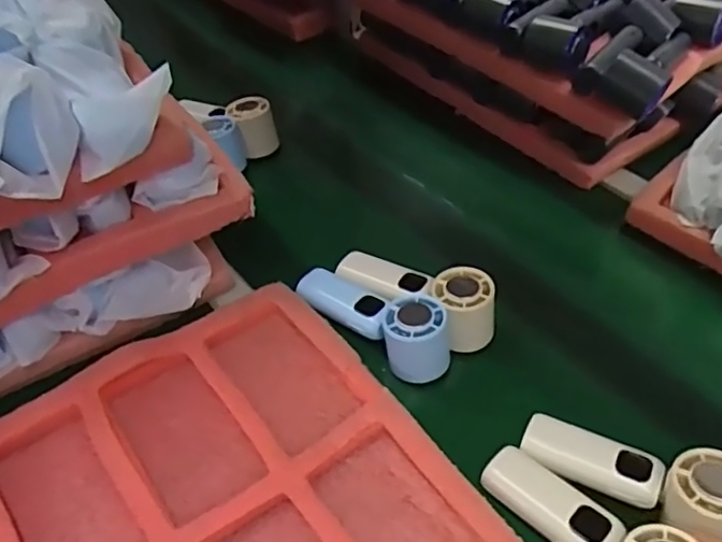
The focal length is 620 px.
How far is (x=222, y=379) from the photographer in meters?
0.52

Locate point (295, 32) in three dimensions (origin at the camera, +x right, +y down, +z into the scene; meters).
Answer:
(-0.102, -0.373, 0.970)

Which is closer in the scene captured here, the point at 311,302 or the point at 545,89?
the point at 311,302

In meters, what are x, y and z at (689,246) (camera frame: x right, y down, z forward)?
(0.336, -0.025, 0.636)

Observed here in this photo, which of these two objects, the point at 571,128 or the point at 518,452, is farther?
the point at 571,128

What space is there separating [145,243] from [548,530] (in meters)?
0.38

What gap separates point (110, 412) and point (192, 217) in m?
0.17

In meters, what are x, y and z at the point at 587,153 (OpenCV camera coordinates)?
(0.255, -0.133, 0.700)

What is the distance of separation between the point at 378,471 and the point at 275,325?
6.53 inches

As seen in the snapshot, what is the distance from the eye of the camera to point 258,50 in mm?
967

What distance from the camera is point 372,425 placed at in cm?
47.8

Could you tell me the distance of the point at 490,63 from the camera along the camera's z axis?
747mm

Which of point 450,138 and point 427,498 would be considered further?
point 450,138

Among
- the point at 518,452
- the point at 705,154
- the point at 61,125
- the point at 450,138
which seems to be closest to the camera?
the point at 61,125

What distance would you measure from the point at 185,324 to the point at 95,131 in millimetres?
187

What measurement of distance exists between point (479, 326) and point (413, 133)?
1.553 feet

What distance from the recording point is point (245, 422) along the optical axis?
0.48 metres

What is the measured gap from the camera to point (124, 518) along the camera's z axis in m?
0.43

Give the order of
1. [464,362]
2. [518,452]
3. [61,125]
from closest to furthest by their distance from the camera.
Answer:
[61,125] → [518,452] → [464,362]

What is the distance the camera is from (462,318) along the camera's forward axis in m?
0.53

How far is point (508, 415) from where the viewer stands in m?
0.54

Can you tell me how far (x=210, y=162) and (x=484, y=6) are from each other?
40.6 cm

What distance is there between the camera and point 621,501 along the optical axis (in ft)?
1.42
